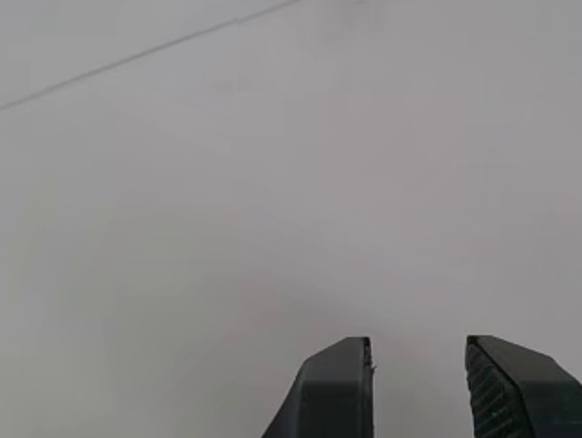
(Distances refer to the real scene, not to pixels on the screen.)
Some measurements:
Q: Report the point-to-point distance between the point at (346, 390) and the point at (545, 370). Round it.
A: 2 centimeters
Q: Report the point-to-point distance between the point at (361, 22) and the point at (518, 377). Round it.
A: 23 centimeters
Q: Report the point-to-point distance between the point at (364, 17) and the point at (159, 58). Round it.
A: 8 centimeters
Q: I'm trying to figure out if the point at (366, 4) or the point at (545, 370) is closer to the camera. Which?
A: The point at (545, 370)
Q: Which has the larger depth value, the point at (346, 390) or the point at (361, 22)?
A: The point at (361, 22)
